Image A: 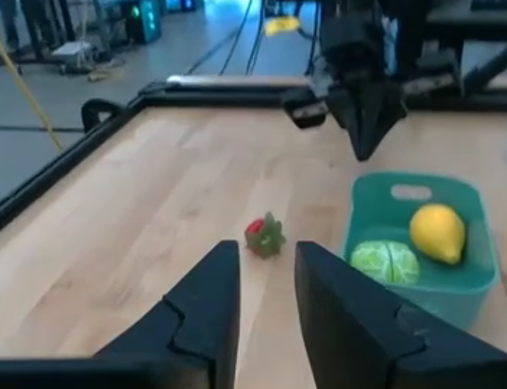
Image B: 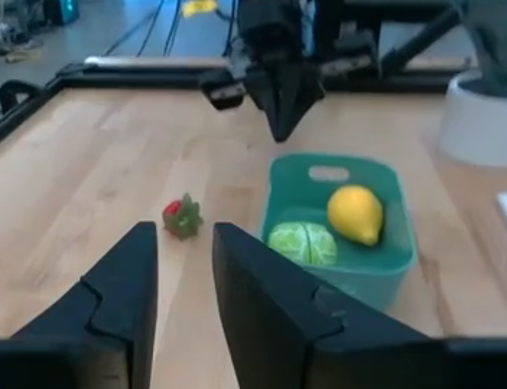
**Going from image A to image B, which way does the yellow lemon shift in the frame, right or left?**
left

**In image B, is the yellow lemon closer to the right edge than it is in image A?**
no

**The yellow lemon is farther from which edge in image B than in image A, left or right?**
right

